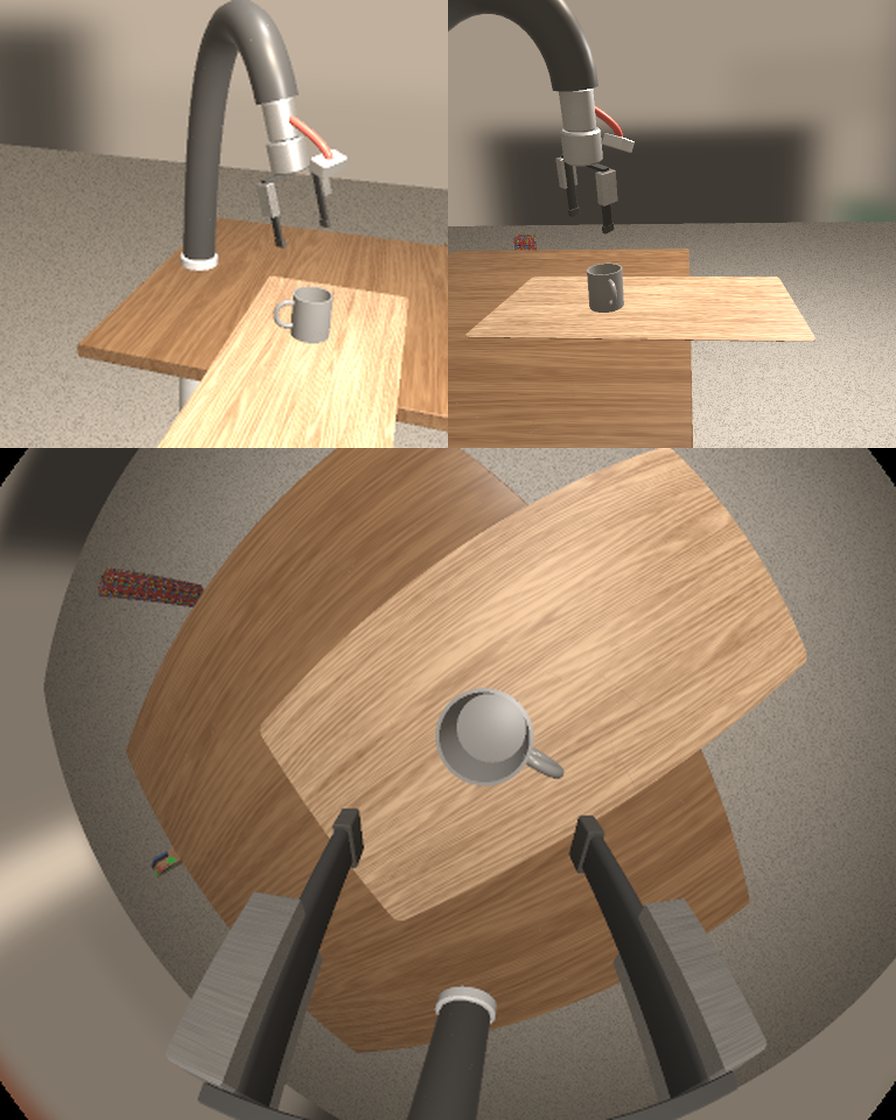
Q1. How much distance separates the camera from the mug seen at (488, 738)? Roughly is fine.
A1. ~13 inches

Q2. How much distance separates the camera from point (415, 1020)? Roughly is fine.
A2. ~18 inches

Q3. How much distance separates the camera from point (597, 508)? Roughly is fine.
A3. ~9 inches

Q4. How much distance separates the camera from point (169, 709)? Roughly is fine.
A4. ~16 inches

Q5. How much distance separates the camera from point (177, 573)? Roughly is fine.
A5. ~48 inches

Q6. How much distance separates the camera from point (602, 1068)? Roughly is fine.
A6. ~60 inches

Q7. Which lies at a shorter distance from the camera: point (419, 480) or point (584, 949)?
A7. point (419, 480)

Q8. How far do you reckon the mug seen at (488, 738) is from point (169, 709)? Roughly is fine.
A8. ~20 inches

